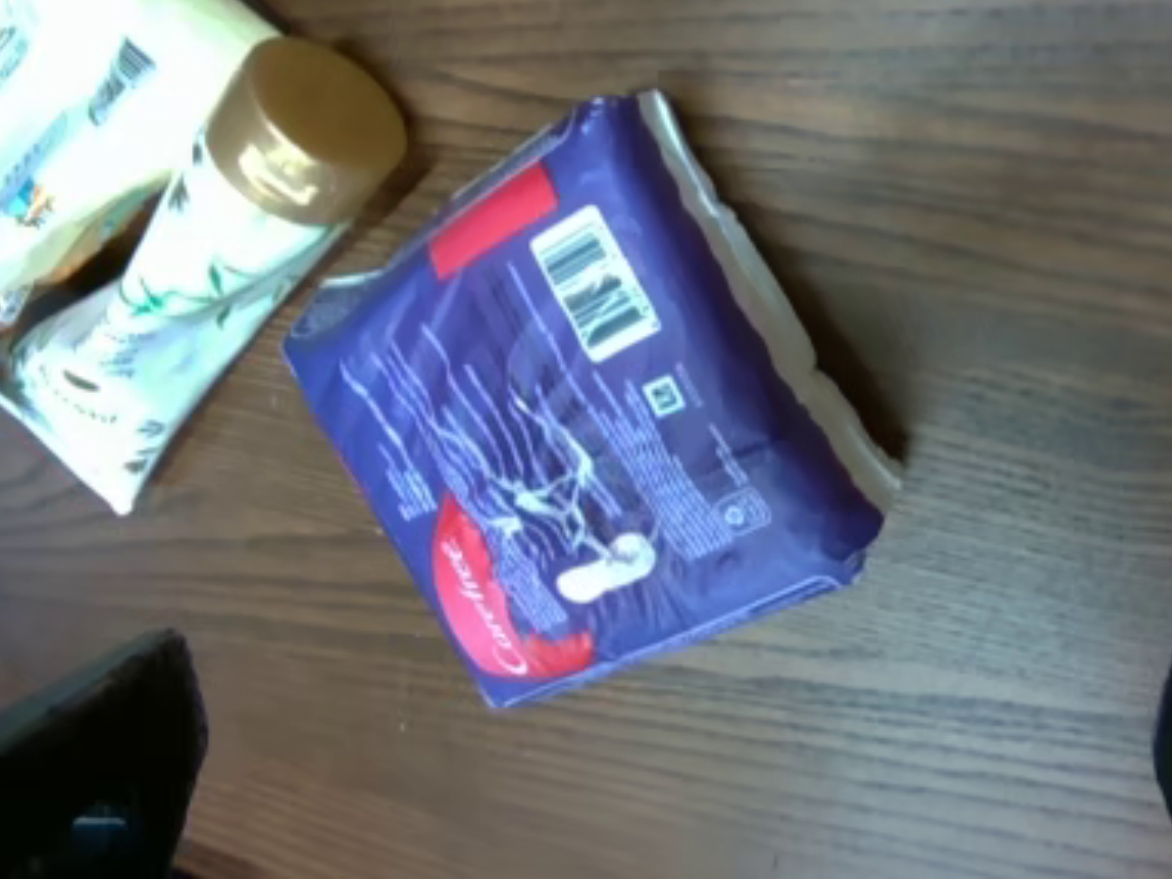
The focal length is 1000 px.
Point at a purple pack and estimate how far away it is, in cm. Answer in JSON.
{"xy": [631, 482], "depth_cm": 23.8}
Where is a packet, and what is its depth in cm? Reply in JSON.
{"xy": [41, 117], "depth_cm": 30.6}
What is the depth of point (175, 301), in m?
0.290
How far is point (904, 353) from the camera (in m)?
0.266
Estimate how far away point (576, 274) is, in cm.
22.7
